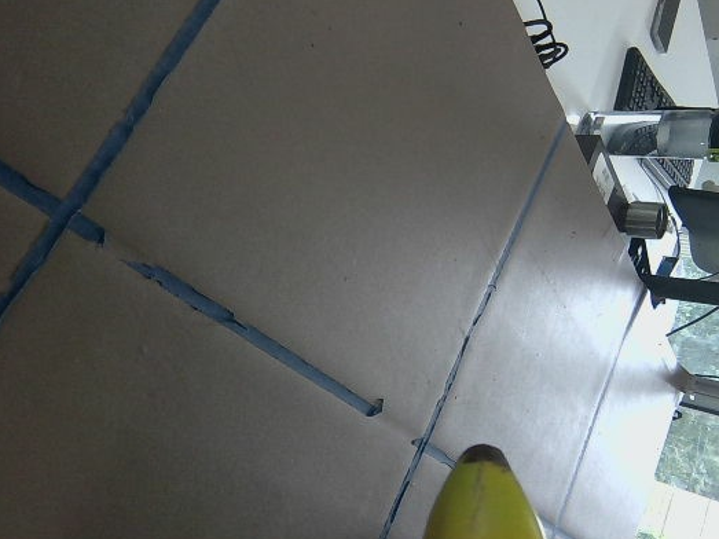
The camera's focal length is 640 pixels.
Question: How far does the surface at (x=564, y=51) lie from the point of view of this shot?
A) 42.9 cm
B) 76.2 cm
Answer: B)

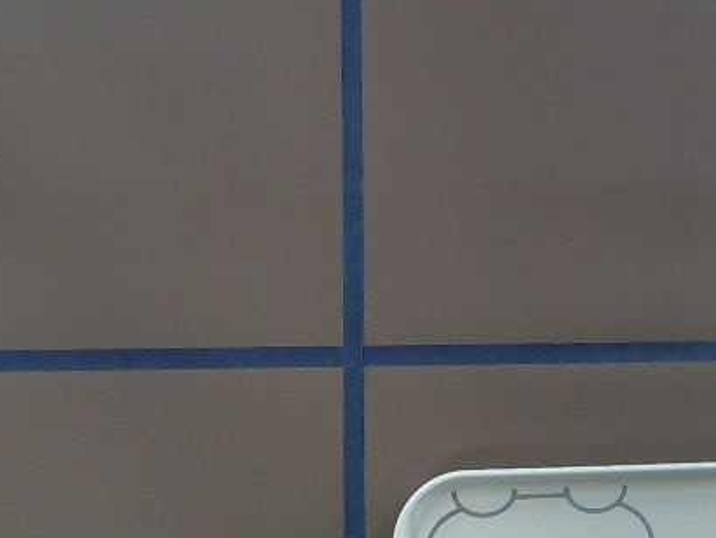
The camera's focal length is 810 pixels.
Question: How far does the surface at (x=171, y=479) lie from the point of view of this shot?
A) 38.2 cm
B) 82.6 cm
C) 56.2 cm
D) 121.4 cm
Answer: A)

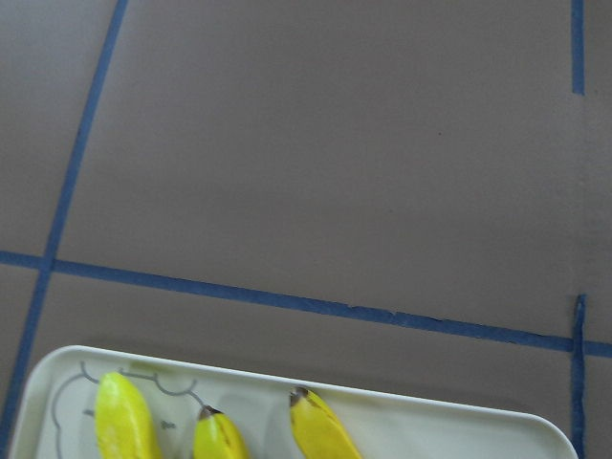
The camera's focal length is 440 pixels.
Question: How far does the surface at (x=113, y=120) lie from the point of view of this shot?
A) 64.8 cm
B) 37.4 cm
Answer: B)

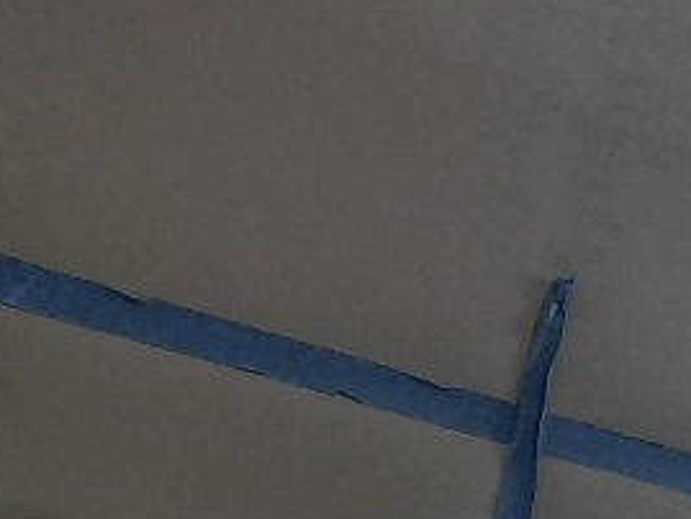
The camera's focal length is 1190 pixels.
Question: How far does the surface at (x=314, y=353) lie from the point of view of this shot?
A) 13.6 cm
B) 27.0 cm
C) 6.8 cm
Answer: B)

